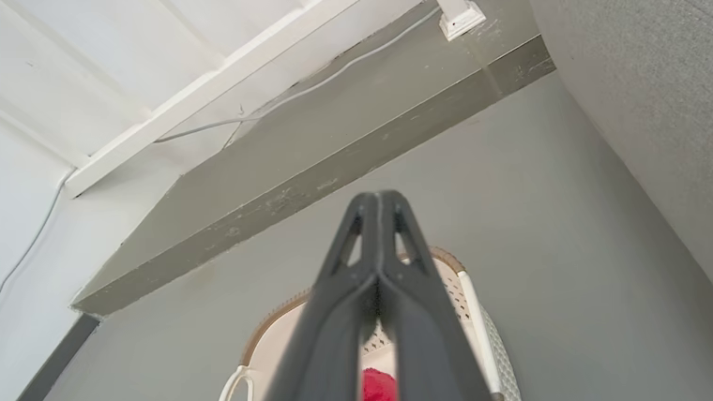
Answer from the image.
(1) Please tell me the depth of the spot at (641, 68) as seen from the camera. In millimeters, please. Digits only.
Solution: 281
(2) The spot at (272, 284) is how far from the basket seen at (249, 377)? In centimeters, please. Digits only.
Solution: 29.1
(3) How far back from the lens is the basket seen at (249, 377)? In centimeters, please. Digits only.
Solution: 52.1
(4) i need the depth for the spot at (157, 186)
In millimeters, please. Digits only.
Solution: 1104
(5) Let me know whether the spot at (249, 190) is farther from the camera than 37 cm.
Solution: yes
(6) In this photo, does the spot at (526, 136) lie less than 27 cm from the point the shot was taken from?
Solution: no
